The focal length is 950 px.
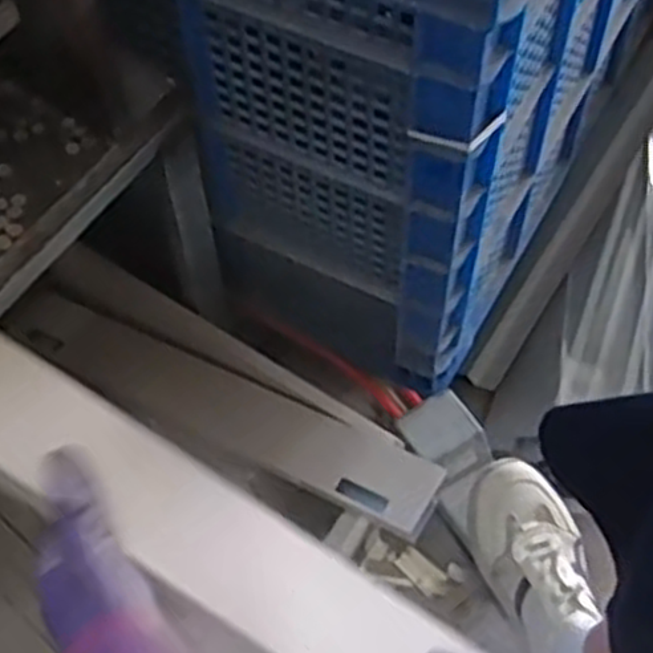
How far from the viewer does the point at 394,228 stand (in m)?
0.808

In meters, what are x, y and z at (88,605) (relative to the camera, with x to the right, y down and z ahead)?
(-0.112, 0.131, 0.449)

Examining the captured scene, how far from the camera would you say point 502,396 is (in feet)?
3.466

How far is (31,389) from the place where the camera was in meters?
0.533

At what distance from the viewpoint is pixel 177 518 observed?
50.4cm

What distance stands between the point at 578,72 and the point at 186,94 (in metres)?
0.456

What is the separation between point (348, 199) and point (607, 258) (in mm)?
416

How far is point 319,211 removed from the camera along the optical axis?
84.5cm

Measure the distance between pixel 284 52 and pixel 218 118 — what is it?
0.123 metres

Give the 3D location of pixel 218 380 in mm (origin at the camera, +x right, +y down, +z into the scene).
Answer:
(-113, 56, 995)

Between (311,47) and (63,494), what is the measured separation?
37.3cm

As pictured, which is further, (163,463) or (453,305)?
(453,305)

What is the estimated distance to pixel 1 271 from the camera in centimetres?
65.5

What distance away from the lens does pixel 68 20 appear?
1.969 ft

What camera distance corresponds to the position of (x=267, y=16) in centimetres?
68.1

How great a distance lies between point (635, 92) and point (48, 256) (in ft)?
2.768

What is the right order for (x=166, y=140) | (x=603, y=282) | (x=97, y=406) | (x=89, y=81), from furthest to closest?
(x=603, y=282) → (x=166, y=140) → (x=89, y=81) → (x=97, y=406)

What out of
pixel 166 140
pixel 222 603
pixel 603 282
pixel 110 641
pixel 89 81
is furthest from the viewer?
pixel 603 282

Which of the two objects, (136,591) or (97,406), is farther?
(97,406)

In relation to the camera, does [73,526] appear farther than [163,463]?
No

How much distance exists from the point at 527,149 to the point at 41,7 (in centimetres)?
49.7

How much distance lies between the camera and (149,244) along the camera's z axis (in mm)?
921

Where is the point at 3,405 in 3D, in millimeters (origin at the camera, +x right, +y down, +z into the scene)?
(-178, 43, 524)
